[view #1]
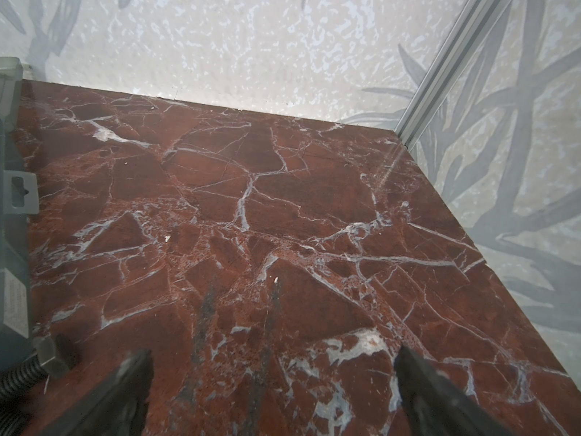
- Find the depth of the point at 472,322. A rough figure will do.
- Maybe 9 inches.
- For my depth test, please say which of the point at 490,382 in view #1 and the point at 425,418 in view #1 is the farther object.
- The more distant is the point at 490,382 in view #1.
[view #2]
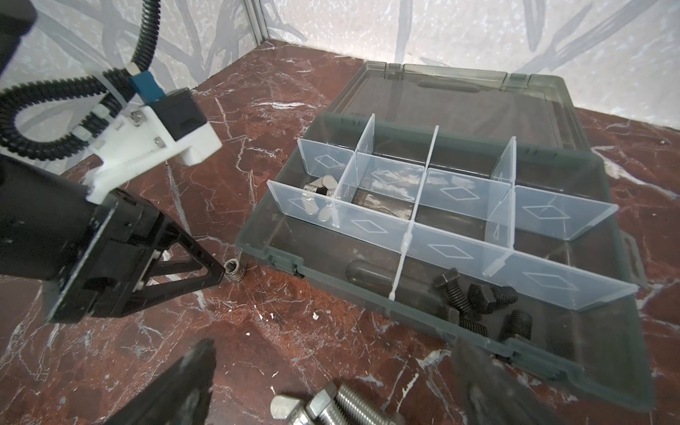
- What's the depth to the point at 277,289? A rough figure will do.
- The depth is 10 inches.
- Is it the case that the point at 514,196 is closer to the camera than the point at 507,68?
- Yes
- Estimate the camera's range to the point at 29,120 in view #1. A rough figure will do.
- That's 10 inches.
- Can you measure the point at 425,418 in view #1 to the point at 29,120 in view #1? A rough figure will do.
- About 16 inches.
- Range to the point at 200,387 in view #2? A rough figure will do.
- It's 3 inches away.
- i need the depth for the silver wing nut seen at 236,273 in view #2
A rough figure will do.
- About 10 inches from the camera.
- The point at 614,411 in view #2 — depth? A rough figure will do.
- Looks like 7 inches.
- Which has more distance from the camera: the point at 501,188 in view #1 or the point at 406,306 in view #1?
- The point at 501,188 in view #1 sits farther back.
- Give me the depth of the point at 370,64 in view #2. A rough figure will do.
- Roughly 18 inches.
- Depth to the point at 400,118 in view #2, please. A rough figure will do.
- I'd say 14 inches.
